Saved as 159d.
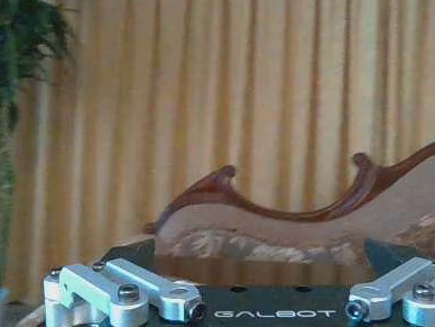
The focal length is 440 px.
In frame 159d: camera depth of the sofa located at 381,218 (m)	1.77
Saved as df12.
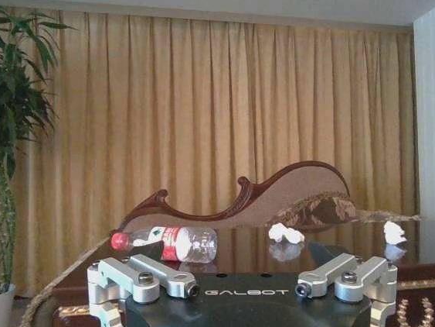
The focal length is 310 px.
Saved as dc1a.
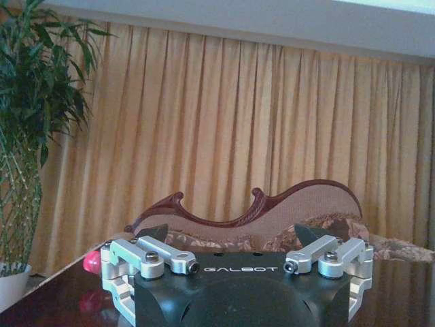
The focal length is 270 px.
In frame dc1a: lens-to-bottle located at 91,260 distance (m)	0.41
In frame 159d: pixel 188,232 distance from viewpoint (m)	1.64
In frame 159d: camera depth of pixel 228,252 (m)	1.57
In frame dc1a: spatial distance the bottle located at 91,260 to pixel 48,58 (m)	1.92
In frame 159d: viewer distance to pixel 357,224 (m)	1.79
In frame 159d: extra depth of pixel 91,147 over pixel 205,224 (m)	0.66
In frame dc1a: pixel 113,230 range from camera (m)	2.33
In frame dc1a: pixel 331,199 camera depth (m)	1.92
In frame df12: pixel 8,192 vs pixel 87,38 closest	pixel 8,192
